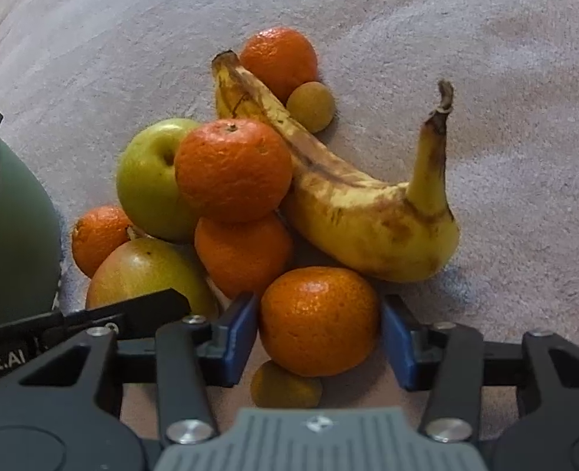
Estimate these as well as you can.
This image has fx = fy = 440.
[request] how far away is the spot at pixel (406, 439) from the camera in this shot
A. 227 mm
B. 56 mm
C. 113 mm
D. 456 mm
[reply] B. 56 mm
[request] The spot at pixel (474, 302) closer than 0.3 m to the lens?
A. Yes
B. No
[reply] A. Yes
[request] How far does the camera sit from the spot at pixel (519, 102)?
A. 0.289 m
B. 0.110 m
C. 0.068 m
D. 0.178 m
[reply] D. 0.178 m
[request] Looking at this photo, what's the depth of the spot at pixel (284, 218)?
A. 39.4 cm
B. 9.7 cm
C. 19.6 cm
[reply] C. 19.6 cm
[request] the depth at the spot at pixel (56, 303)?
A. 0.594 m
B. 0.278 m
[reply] B. 0.278 m
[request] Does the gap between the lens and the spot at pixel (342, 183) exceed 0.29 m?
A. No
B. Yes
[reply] A. No
